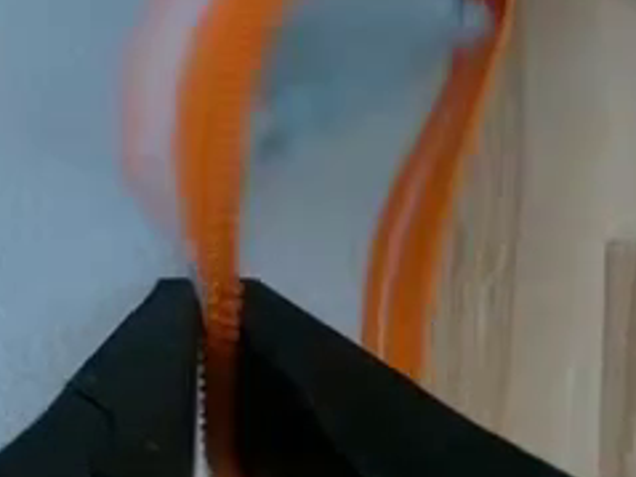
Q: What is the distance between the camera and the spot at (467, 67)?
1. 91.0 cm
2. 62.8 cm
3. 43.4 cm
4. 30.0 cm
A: 4
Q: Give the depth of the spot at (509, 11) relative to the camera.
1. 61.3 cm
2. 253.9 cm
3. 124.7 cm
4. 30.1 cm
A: 4
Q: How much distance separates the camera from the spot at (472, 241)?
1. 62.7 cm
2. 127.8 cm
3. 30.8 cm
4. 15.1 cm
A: 3
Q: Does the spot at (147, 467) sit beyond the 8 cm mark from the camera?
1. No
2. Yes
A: 1
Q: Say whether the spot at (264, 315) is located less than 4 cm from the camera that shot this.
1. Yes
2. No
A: 2
